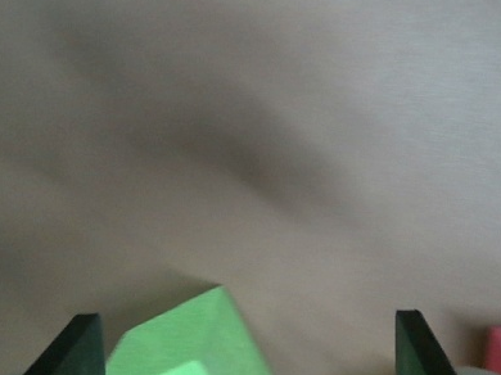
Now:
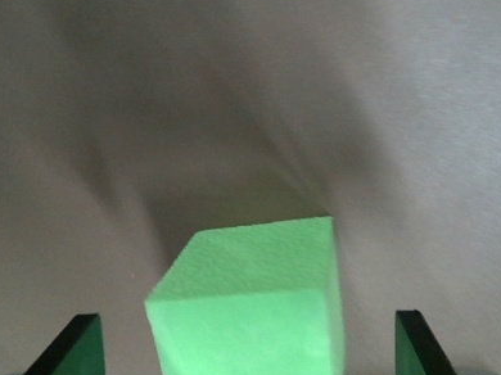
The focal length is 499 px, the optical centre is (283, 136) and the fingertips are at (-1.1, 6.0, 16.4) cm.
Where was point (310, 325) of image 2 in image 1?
out of view
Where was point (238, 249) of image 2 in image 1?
[150, 340]
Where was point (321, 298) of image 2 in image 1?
[200, 365]
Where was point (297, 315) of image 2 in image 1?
out of view
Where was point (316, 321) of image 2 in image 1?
out of view
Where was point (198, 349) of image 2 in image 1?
out of view
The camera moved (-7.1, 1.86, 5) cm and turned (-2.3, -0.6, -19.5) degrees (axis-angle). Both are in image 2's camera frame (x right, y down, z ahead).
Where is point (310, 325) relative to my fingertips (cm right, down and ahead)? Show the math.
Match in image 1: out of view, so can't triangulate
Depth by eye ~ 15.5 cm
Right of the camera = (x - centre x) * depth / focal length = (310 - 283) * 15.5 / 499 = 0.8 cm
Down from the camera = (y - centre y) * depth / focal length = (325 - 136) * 15.5 / 499 = 5.9 cm
From the fingertips = (right, down, depth) - fingertips = (0.8, 5.9, 15.5) - (-1.1, 6.0, 16.4) = (1.9, -0.1, -0.9) cm
Is that point where the fingertips would close? yes
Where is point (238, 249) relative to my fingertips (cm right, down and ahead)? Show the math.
Match in image 1: (150, 340)
Lens distortion: small
Corrected for the turn = (150, 340) rotated by (2.3, 0.6, 19.5) degrees = (101, 263)
Disparity in x = 101 - 238 = -137 px
Pixels from centre = 101 - 283 = -182 px
Depth = (focal length * move right - pixels from centre * move ahead) / disparity = (499 * (-7.1) - (-182) * 5) / (-137) = (-3542.9 - (-910)) / (-137) = -2632.9 / (-137) = 19.2 cm
Right of the camera = (x - centre x) * depth / focal length = (238 - 283) * 19.2 / 499 = -1.7 cm
Down from the camera = (y - centre y) * depth / focal length = (249 - 136) * 19.2 / 499 = 4.3 cm
From the fingertips = (right, down, depth) - fingertips = (-1.7, 4.3, 19.2) - (-1.1, 6.0, 16.4) = (-0.6, -1.7, 2.8) cm
Is that point where the fingertips would close? no
